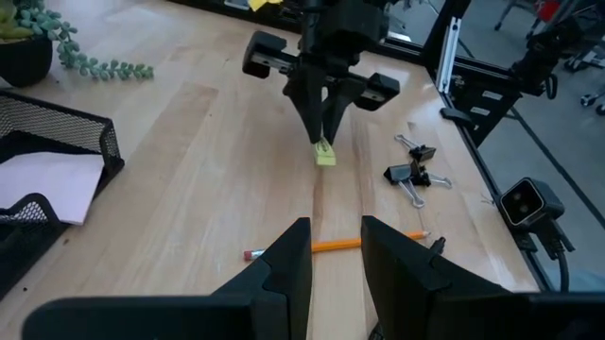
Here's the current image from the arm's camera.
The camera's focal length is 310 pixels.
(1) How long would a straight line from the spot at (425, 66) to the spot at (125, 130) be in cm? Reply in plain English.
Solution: It comes to 59.0 centimetres.
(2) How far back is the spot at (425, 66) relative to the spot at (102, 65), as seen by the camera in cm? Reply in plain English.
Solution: Looks like 28.5 centimetres.
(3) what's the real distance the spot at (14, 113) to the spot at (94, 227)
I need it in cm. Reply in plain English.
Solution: I get 13.0 centimetres.
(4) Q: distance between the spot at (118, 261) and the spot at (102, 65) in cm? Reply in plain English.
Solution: Around 26.8 centimetres, point to point.
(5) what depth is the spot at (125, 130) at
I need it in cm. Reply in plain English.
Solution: It's about 32.3 centimetres away.
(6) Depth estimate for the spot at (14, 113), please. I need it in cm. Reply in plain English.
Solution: The depth is 26.5 centimetres.
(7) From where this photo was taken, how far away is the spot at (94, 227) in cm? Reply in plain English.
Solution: The spot at (94, 227) sits about 24.1 centimetres away.
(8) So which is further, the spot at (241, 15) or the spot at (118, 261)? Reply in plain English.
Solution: the spot at (241, 15)
